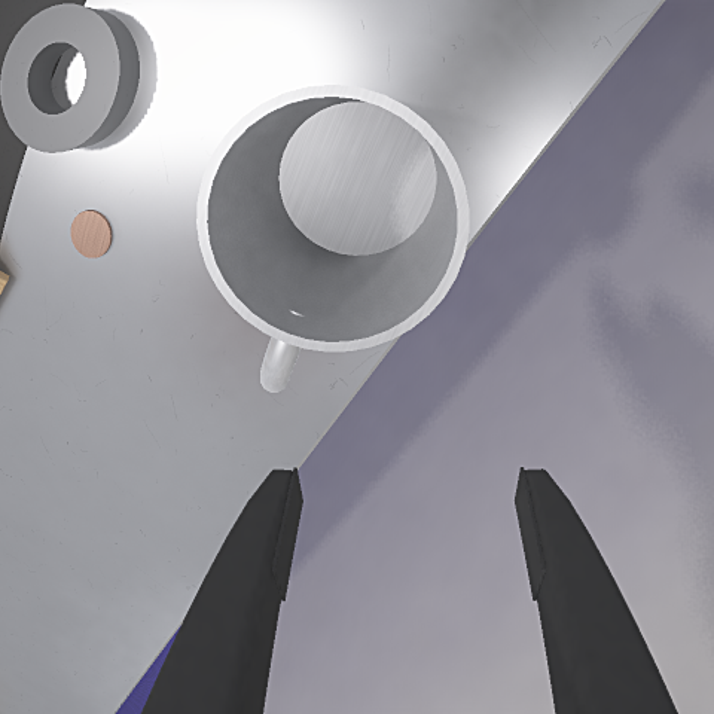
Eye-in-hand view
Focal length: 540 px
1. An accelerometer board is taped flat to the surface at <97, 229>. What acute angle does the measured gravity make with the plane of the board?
90 deg
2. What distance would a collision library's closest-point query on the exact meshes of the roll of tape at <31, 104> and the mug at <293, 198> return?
2.8 in
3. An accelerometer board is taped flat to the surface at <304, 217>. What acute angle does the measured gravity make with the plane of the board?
90 deg
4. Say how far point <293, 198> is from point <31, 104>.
5.1 in
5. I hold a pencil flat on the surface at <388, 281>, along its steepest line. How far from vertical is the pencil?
0 deg
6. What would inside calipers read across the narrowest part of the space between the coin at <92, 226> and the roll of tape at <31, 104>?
1.2 in
